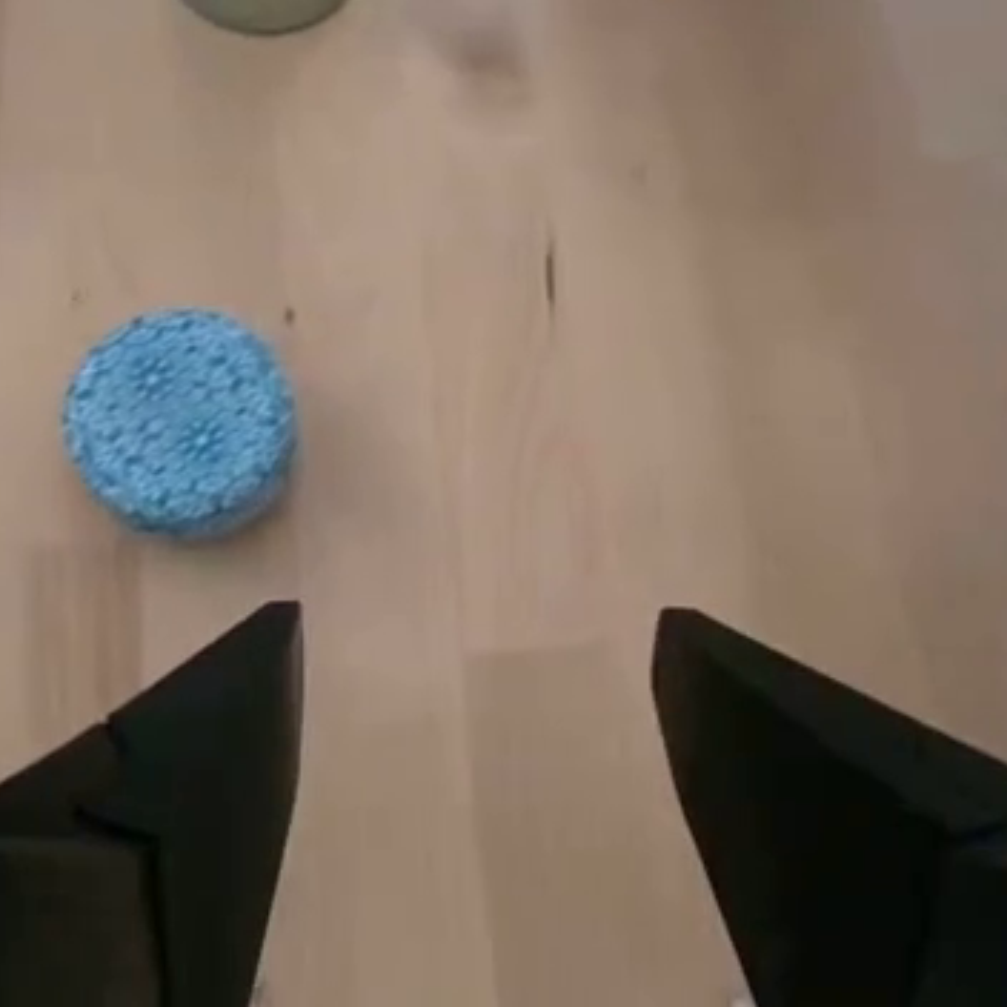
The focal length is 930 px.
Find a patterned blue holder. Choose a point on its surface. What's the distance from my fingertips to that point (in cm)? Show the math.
Where the fingertips would meet: at (491, 651), depth ≈ 10.9 cm
Patterned blue holder: at (181, 421), depth ≈ 24.9 cm
Ahead = object depth − fingertip depth = 24.9 − 10.9 = 14.0 cm
Right of the fingertips ≈ -6.9 cm
Down from the fingertips ≈ -3.8 cm
Distance = √(ahead² + right² + down²) = √(14.0² + (-6.9)² + (-3.8)²) = 16.1 cm
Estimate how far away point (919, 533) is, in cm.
29.4
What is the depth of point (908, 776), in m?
0.065
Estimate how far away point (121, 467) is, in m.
0.245
